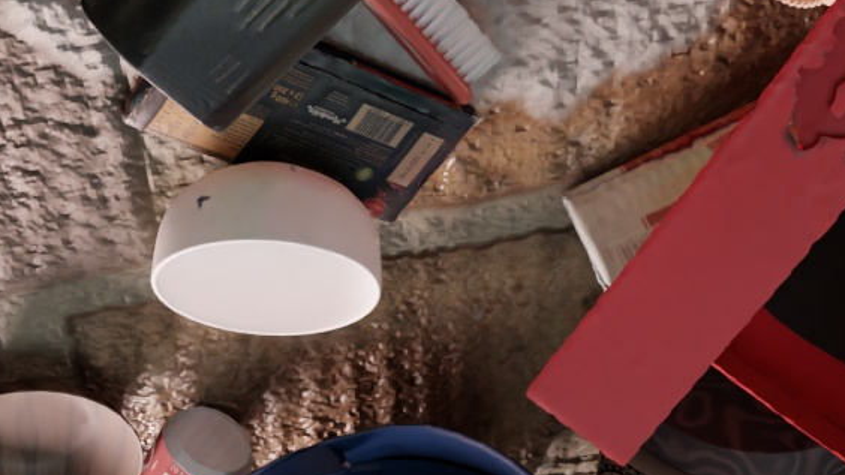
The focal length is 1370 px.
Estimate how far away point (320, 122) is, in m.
0.615
